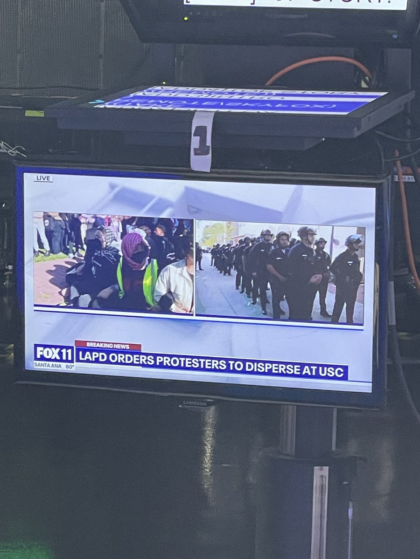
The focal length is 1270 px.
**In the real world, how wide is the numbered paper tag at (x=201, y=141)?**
Around 0.04 metres.

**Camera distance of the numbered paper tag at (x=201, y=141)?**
Around 2.56 metres.

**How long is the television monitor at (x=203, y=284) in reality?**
Around 0.77 metres.

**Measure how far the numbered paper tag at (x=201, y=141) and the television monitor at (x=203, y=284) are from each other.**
Around 0.31 metres.

